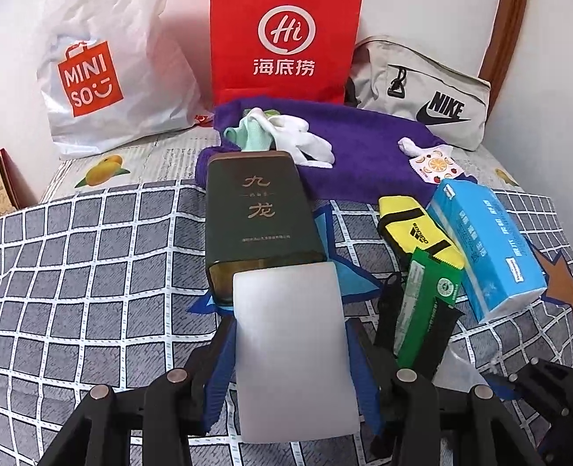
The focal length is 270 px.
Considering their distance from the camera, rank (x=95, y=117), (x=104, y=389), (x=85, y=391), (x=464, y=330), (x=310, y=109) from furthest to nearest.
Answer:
(x=310, y=109), (x=95, y=117), (x=464, y=330), (x=85, y=391), (x=104, y=389)

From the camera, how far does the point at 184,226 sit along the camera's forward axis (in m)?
0.241

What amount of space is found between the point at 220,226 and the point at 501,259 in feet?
0.807

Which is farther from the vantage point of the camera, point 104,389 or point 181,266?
point 181,266

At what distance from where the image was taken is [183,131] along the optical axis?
38.6cm

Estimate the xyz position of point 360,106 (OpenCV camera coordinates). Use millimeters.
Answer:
(141, -248, 471)

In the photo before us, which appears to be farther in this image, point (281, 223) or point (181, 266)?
point (181, 266)

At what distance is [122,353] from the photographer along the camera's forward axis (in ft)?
0.542

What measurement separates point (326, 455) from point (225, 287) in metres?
0.139

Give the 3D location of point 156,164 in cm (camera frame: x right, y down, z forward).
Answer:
(-17.2, -9.3, 32.2)

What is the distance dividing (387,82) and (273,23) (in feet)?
0.751

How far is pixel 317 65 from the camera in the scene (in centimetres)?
37.8

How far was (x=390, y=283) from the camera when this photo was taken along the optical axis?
0.229 m

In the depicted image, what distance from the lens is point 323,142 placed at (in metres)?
0.325

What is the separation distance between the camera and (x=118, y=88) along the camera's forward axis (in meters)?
0.261

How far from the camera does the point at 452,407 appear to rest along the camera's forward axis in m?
0.058

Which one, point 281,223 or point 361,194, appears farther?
point 361,194

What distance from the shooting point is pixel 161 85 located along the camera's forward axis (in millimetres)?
301

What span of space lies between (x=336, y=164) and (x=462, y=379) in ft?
0.927

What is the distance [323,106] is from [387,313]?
347 millimetres

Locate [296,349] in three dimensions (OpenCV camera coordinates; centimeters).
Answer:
(0.4, 4.8, 10.5)

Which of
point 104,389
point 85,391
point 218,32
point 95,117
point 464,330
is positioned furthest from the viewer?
point 218,32

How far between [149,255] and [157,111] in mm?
230
